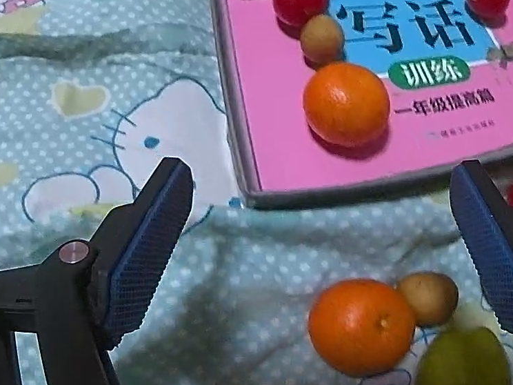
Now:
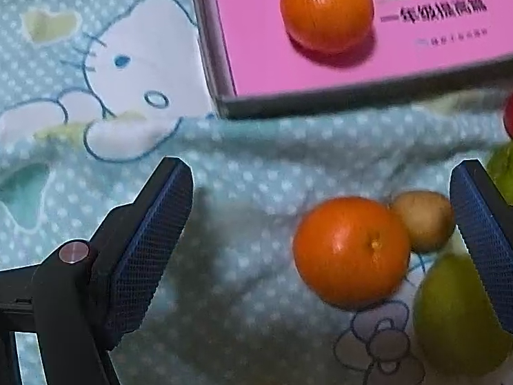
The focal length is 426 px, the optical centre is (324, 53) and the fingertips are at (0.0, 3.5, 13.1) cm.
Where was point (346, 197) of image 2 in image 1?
[358, 279]
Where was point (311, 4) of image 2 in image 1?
[332, 104]
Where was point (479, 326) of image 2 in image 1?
out of view
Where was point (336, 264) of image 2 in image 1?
[346, 337]
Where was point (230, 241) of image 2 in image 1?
[252, 316]
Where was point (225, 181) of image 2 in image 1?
[250, 263]
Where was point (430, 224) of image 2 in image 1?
[435, 302]
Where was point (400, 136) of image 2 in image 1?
[410, 226]
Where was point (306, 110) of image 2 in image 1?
[326, 203]
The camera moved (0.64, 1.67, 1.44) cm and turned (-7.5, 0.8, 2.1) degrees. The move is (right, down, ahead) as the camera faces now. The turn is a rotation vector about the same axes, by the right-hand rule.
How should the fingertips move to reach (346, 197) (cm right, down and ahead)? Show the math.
Match in image 1: (358, 279)
Lens distortion: too large to triangulate
Depth by eye ≈ 14.4 cm
Right of the camera ≈ 0.8 cm
Down from the camera ≈ 5.1 cm
Offset = (right, down, depth) - fingertips = (0.8, 5.1, 14.4) - (0.0, 3.5, 13.1) = (0.8, 1.6, 1.3) cm
Is that point where the fingertips would close? no
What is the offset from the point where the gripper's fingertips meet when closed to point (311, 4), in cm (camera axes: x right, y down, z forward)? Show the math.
Match in image 1: (332, 104)
Lens distortion: small
Without the rotation = (332, 104) rotated by (7.5, -0.8, -2.1) degrees = (327, 48)
Shift in y = 48 - 4 = 44 px
Pixels from centre = 48 - 53 = -5 px
Depth = (focal length · move down - pixels from centre · move ahead) / shift = (426 · 1.67 - (-5) · 1.44) / 44 = (711.42 - (-7.2)) / 44 = 718.62 / 44 = 16.3 cm
Right of the camera = (x - centre x) · depth / focal length = (311 - 324) · 16.3 / 426 = -0.5 cm
Down from the camera = (y - centre y) · depth / focal length = (4 - 53) · 16.3 / 426 = -1.9 cm
Offset = (right, down, depth) - fingertips = (-0.5, -1.9, 16.3) - (0.0, 3.5, 13.1) = (-0.5, -5.4, 3.2) cm
Is that point where the fingertips would close? no
